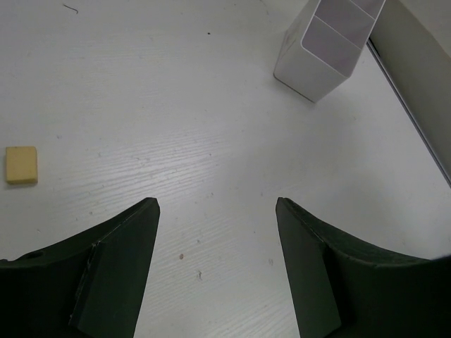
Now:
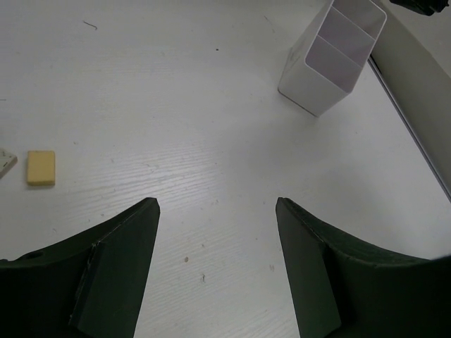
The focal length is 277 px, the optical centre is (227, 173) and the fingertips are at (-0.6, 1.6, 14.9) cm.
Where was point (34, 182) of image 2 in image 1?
[15, 181]
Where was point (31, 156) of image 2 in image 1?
[10, 153]
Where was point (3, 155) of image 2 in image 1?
out of view
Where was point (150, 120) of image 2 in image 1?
[139, 110]
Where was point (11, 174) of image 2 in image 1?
out of view
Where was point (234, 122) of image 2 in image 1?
[228, 111]
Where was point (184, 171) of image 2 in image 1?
[177, 163]
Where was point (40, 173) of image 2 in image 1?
[21, 171]
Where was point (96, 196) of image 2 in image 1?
[84, 193]
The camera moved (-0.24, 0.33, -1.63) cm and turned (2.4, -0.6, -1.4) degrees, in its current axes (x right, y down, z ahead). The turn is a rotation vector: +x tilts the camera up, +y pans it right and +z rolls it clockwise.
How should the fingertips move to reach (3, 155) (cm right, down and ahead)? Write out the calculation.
Match in image 1: out of view, so can't triangulate
Depth by eye ≈ 25.2 cm
Right of the camera ≈ -20.7 cm
Down from the camera ≈ -1.6 cm
From the fingertips = (right, down, depth) - fingertips = (-20.7, -1.6, 25.2) - (-0.6, 1.6, 14.9) = (-20.1, -3.2, 10.3) cm
Would the fingertips close on that exact spot? no
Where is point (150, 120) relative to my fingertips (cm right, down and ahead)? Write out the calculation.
Match in image 1: (139, 110)
Lens distortion: small
Without the rotation = (139, 110) rotated by (-2.4, 0.6, 1.4) degrees = (144, 120)
Shift in x = 144 - 150 = -6 px, too small to triangulate
Depth by eye ≈ 34.3 cm
Right of the camera = (x - centre x) · depth / focal length = (150 - 227) · 34.3 / 277 = -9.5 cm
Down from the camera = (y - centre y) · depth / focal length = (120 - 173) · 34.3 / 277 = -6.6 cm
From the fingertips = (right, down, depth) - fingertips = (-9.5, -6.6, 34.3) - (-0.6, 1.6, 14.9) = (-8.9, -8.2, 19.4) cm
Would the fingertips close on that exact spot? no
